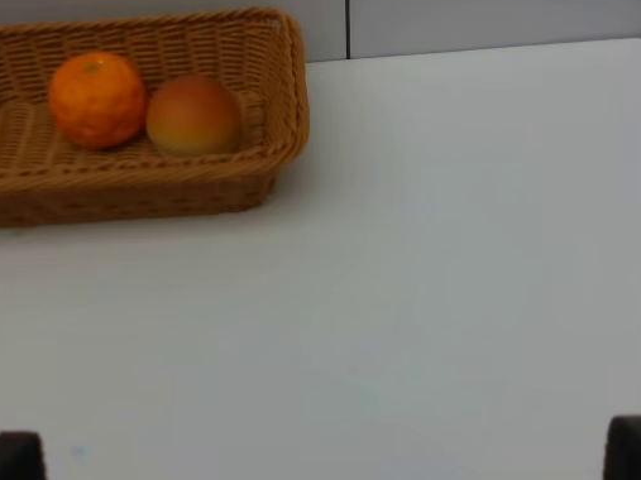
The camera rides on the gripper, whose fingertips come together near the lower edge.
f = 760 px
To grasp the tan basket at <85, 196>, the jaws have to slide left.
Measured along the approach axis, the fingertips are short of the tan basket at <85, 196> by 40 cm.
